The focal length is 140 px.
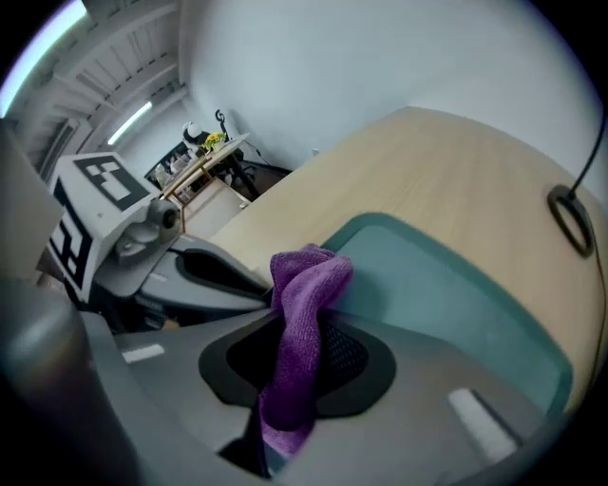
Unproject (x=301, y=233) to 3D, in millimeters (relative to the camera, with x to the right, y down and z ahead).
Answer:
(-3, -6, 175)

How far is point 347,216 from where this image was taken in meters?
0.166

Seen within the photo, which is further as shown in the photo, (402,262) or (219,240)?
(219,240)

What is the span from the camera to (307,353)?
7.2 cm

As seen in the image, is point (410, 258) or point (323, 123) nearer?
point (410, 258)

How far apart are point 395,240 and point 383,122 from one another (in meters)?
0.406

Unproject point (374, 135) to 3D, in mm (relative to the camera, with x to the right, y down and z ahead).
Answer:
(168, -244, 277)

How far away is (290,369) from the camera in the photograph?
70 mm

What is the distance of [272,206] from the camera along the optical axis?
0.229 m

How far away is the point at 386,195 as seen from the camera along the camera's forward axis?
165 mm

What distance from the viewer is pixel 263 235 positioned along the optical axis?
7.65 inches

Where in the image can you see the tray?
(447, 294)

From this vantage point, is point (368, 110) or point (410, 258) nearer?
point (410, 258)

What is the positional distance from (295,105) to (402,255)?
48.05 inches

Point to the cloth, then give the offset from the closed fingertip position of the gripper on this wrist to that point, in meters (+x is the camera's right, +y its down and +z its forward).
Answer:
[301,314], offset (0.006, -0.005, -0.022)

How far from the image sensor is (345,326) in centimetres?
7.0

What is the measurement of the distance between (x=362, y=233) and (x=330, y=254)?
51 millimetres

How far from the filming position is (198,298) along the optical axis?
0.080 meters

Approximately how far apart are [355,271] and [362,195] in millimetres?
106
